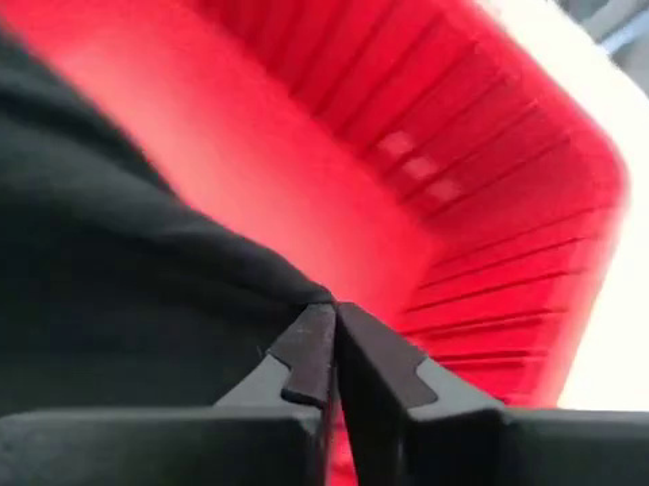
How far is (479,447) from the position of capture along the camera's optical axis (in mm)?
41

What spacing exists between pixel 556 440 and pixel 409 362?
0.125 ft

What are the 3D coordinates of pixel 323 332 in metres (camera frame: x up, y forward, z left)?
(-0.017, 0.084, 0.000)

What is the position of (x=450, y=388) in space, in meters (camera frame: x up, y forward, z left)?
(-0.021, 0.065, -0.018)

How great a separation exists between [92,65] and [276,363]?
394mm

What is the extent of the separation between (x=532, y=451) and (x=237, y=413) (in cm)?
2.4

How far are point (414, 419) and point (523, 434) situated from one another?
2.3 centimetres

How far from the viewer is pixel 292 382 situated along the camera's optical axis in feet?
0.210

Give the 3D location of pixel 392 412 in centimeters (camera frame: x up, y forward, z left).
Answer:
(-2.4, 6.3, -1.0)

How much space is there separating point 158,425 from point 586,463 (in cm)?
3.4

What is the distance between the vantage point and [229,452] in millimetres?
34

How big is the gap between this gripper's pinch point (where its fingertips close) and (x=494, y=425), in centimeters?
7.2

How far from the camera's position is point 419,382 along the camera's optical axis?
0.219ft

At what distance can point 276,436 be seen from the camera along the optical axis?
0.111ft

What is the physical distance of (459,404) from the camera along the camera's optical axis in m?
0.061

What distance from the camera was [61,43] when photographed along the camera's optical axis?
0.359 m

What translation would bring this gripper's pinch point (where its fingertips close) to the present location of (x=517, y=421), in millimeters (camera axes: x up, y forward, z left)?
(4, -73, -14)

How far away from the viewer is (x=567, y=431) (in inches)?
1.41

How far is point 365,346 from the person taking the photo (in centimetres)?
7.9
